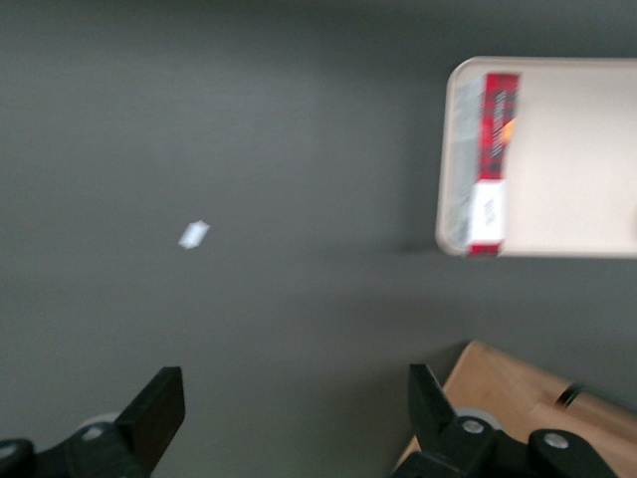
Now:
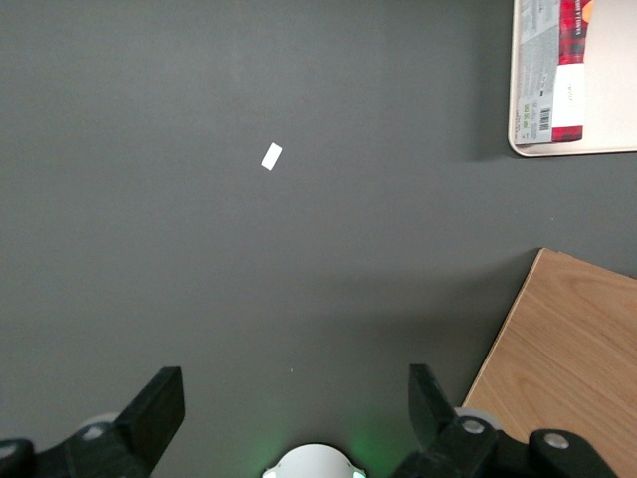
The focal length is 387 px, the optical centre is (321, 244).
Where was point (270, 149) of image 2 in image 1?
[190, 227]
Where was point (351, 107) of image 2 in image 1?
[276, 192]
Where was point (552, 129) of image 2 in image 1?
[472, 242]
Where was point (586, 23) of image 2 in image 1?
[508, 141]
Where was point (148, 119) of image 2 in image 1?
[67, 189]
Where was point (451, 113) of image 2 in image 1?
[379, 204]
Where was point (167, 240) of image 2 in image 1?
[84, 308]
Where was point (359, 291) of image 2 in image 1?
[279, 372]
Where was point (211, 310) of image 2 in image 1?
[127, 379]
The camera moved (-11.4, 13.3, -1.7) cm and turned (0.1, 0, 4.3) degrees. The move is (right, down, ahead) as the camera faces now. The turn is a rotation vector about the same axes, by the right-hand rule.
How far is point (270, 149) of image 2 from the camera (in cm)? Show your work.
In image 1: (190, 227)
Lens distortion: small
Corrected for the turn = (190, 227) rotated by (-0.1, 0, -4.3) degrees = (189, 238)
Disparity in y = 238 - 149 = 89 px
Pixels from centre = 238 - 244 = -6 px
Depth = (focal length * move down - pixels from centre * move ahead) / disparity = (387 * 13.3 - (-6) * (-1.7)) / 89 = (5147.1 - 10.2) / 89 = 5136.9 / 89 = 57.7 cm
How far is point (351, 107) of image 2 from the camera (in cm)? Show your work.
In image 1: (276, 192)
Lens distortion: small
Corrected for the turn = (276, 192) rotated by (-0.1, 0, -4.3) degrees = (272, 196)
Disparity in y = 196 - 107 = 89 px
Pixels from centre = 196 - 244 = -48 px
Depth = (focal length * move down - pixels from centre * move ahead) / disparity = (387 * 13.3 - (-48) * (-1.7)) / 89 = (5147.1 - 81.6) / 89 = 5065.5 / 89 = 56.9 cm
